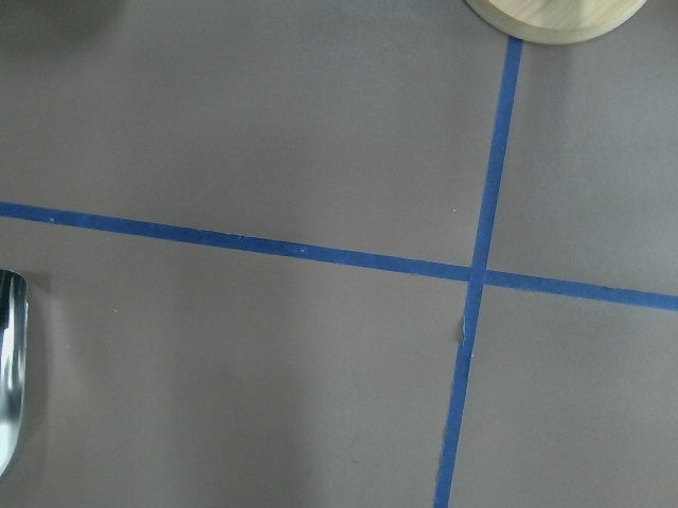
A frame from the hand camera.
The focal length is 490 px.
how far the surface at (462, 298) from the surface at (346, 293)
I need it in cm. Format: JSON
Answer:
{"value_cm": 7.8}
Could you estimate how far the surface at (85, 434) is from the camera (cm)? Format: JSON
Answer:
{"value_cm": 33.7}
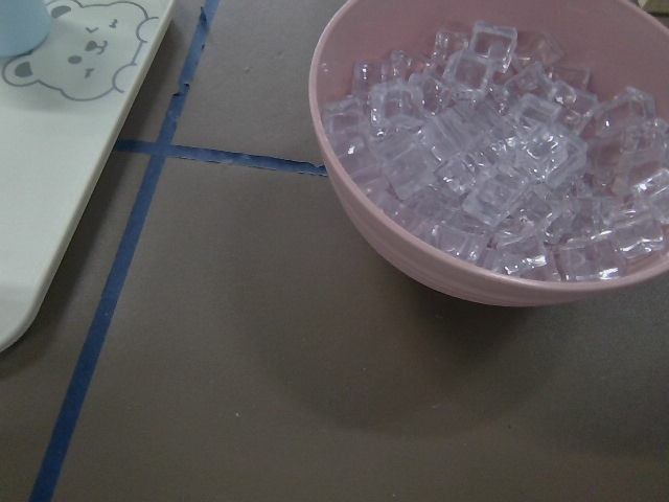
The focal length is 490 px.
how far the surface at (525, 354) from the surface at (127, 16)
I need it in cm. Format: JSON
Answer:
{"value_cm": 36.9}
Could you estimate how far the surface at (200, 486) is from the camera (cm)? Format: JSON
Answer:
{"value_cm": 23.4}
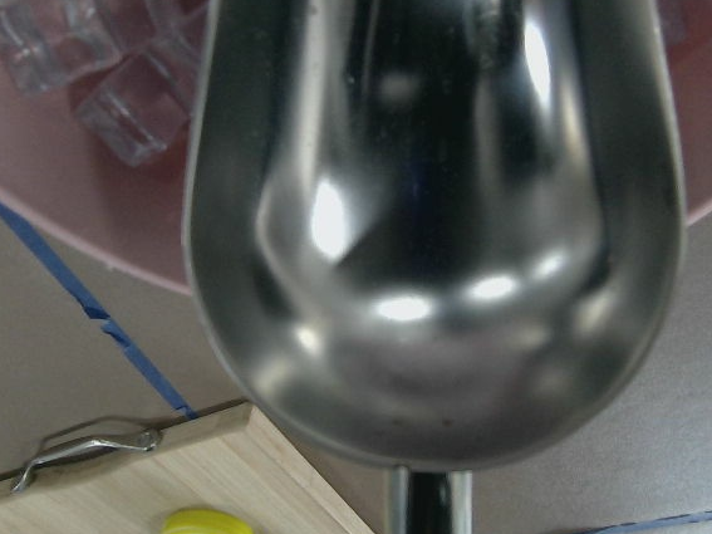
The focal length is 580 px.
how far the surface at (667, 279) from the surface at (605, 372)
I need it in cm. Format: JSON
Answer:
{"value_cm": 2.7}
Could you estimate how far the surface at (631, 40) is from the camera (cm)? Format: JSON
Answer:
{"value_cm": 10.9}
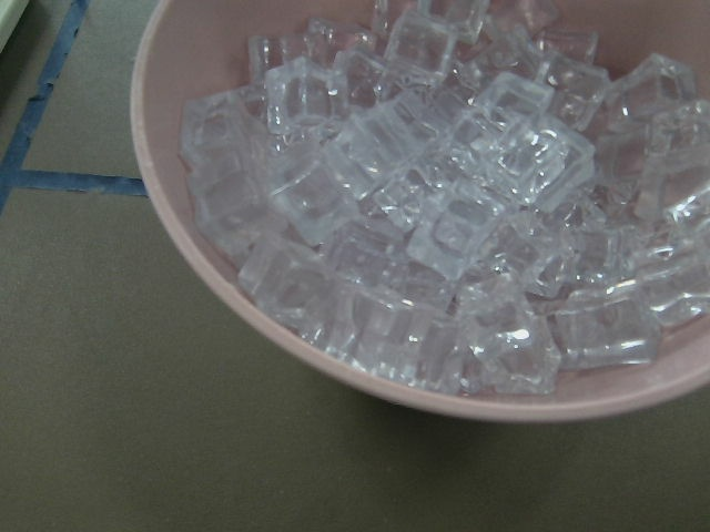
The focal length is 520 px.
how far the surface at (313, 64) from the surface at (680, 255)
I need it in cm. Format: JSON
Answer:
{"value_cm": 14.1}
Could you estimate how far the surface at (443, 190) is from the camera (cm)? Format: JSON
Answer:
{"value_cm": 18.1}
